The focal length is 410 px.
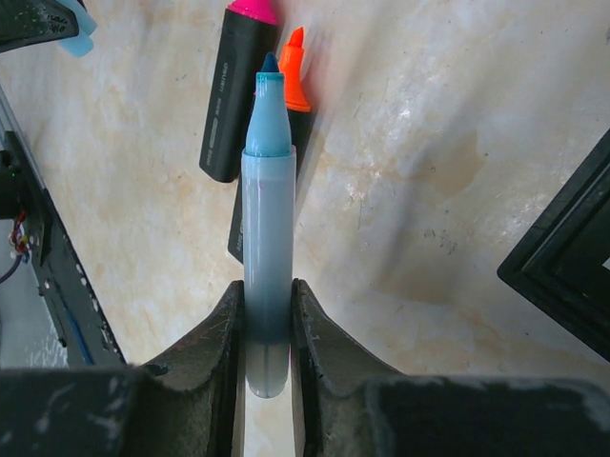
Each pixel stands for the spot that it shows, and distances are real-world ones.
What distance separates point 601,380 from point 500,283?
0.107 feet

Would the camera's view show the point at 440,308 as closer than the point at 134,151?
Yes

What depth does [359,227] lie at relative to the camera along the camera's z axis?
0.15m

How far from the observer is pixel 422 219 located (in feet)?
0.45

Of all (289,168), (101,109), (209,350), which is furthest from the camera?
(101,109)

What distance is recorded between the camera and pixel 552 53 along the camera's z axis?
4.23 inches

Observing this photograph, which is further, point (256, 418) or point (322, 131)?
point (256, 418)

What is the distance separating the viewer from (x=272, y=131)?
4.08 inches

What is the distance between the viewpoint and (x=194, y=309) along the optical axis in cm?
24.3

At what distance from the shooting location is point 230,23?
0.557 feet

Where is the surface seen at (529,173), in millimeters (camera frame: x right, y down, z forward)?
(60, -15, 114)

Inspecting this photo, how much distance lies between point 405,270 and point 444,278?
14 mm

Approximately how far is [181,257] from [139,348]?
10.6cm

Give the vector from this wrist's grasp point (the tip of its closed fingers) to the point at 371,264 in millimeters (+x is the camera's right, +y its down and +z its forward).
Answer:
(36, -8, 4)

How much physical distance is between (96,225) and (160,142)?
0.452 ft

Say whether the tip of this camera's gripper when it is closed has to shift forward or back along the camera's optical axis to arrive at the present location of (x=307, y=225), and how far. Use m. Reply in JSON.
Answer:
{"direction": "forward", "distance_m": 0.024}

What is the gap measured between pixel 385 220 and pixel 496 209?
0.122 feet

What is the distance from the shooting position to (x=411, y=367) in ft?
0.47

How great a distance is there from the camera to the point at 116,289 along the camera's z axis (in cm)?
32.7

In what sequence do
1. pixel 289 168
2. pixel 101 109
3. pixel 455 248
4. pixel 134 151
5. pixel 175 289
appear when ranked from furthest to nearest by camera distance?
pixel 101 109 > pixel 134 151 > pixel 175 289 > pixel 455 248 > pixel 289 168

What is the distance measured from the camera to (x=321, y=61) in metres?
0.16

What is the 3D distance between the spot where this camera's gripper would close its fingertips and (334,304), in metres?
0.03

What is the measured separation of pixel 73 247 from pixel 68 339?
0.331 feet

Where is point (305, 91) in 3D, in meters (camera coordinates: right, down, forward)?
(0.000, -0.055, 0.166)

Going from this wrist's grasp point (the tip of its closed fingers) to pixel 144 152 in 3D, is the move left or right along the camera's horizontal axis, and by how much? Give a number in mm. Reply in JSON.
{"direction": "left", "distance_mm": 95}

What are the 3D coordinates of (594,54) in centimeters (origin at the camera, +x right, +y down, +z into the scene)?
(6.9, -4.2, 10.2)

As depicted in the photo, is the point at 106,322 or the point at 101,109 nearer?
the point at 101,109
